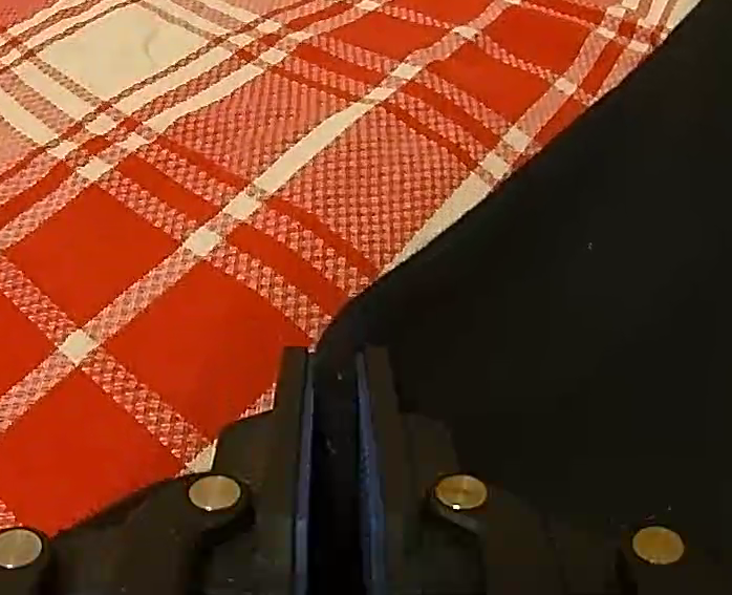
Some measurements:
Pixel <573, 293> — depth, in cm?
13.9 centimeters

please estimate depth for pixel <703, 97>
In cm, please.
18.0 centimeters

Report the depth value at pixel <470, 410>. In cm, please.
12.3 centimeters

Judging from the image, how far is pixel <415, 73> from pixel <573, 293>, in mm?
89 millimeters

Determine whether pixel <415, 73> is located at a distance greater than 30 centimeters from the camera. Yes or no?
no

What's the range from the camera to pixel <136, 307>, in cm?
13.4 centimeters

